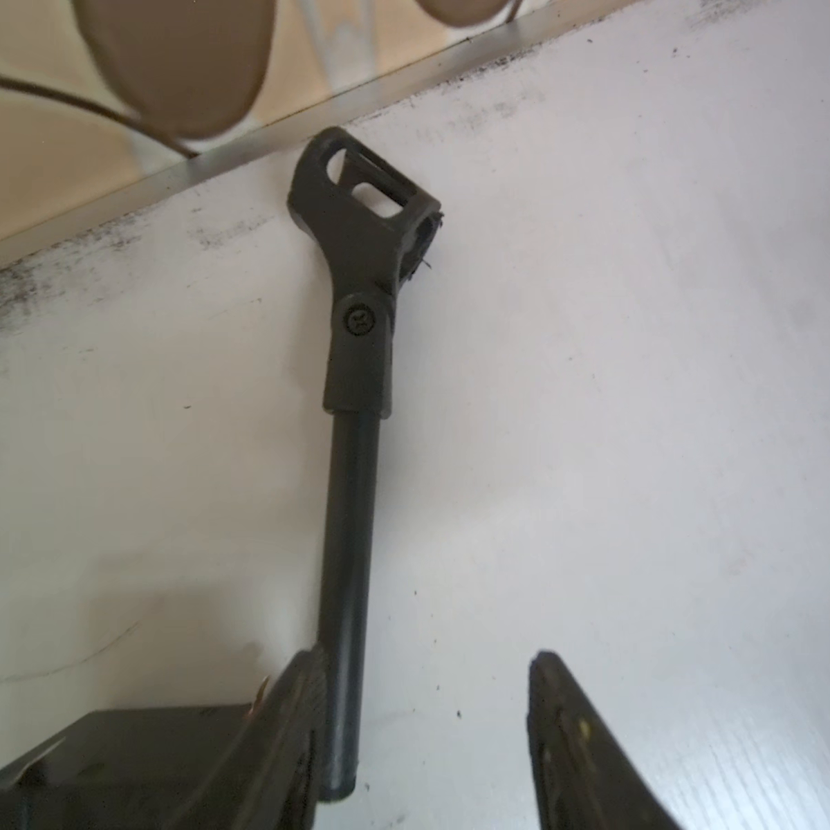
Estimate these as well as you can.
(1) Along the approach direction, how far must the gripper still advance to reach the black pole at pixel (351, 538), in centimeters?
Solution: 5.5 cm
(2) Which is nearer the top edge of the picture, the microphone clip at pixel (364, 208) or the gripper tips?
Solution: the microphone clip at pixel (364, 208)
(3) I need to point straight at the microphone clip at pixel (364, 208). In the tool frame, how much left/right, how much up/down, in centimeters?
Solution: left by 2.2 cm / up by 7.6 cm
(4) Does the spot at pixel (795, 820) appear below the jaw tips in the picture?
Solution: yes
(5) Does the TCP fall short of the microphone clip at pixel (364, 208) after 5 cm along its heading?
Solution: yes
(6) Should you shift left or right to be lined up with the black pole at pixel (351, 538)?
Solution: left
